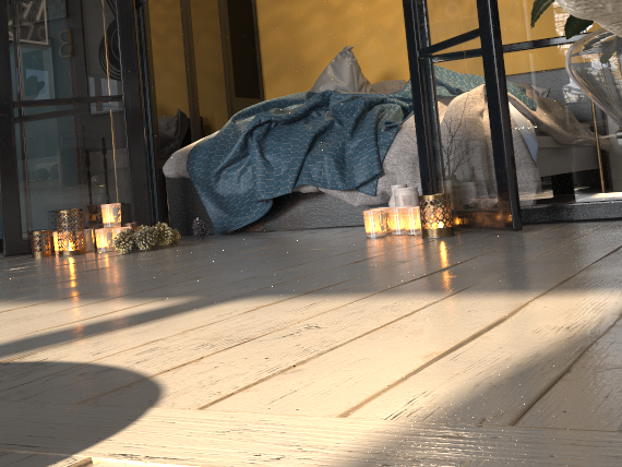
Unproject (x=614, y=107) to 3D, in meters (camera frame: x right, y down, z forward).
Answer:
(0.46, -0.19, 1.50)

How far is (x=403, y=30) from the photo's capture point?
645 centimetres

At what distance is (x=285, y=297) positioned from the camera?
1.92m

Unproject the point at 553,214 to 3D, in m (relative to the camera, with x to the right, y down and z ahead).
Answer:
(0.85, -0.07, 3.50)

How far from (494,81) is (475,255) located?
0.84m

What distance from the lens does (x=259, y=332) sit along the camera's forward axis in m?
1.51

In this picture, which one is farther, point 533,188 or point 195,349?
point 533,188

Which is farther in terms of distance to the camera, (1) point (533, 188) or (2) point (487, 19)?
(1) point (533, 188)

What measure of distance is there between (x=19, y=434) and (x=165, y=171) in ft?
12.7

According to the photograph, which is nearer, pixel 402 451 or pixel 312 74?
pixel 402 451

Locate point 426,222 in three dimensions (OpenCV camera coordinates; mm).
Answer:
(376, -41, 3246)

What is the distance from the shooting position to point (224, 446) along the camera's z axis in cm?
87

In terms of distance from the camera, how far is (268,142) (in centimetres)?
448

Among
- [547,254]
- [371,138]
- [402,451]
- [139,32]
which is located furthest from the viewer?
[139,32]

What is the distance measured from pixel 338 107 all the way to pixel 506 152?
152 centimetres

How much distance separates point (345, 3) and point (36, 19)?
300 centimetres

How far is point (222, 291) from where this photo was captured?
2120 millimetres

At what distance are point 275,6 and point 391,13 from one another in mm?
890

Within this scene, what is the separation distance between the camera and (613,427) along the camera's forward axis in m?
0.85

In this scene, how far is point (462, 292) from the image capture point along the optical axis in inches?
70.5

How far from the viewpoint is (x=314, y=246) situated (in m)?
3.34

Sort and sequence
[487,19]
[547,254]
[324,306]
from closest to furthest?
1. [324,306]
2. [547,254]
3. [487,19]

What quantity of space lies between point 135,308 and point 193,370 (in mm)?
742
